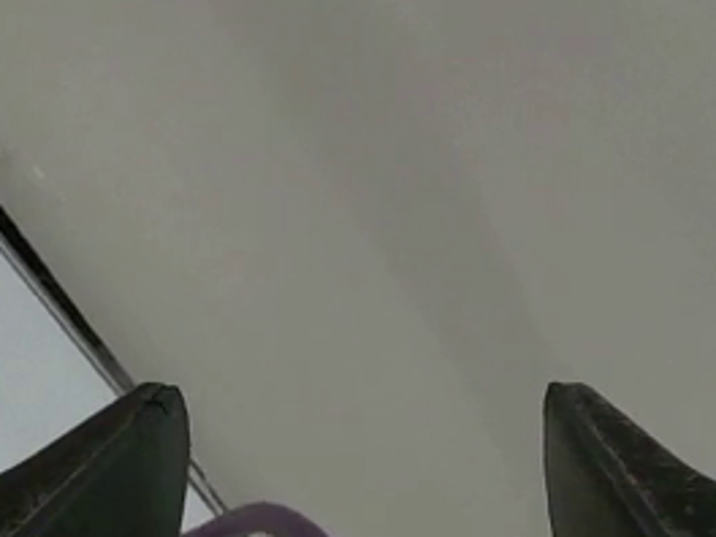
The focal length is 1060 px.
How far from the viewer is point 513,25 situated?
688 millimetres

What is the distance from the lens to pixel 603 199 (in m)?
0.751

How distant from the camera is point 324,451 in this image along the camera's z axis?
0.843 meters

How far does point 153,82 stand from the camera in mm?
699

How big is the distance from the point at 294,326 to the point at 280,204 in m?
0.099

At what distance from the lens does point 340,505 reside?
868 mm

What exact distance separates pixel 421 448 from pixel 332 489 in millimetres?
81

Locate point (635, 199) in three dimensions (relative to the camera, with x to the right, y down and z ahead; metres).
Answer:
(0.199, -0.049, 0.752)

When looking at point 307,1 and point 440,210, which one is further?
point 440,210

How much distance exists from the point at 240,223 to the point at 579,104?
0.248 m

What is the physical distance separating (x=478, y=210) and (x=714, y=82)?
18.3 cm

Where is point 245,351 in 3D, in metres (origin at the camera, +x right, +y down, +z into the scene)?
(-0.084, 0.062, 0.798)

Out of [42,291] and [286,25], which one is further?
[42,291]

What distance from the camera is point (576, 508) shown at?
0.392 ft

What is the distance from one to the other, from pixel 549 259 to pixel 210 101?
0.266 metres

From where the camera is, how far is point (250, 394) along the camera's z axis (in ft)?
2.676

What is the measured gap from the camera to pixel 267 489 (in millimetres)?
858

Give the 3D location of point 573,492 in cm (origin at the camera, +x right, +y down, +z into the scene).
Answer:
(2.5, 2.6, 12.1)

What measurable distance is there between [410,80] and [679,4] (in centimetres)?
18.2

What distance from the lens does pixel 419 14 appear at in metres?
0.683

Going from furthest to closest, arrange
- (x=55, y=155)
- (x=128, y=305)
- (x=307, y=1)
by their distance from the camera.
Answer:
(x=128, y=305) → (x=55, y=155) → (x=307, y=1)

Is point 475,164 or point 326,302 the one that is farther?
point 326,302

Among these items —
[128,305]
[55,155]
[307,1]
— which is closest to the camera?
[307,1]
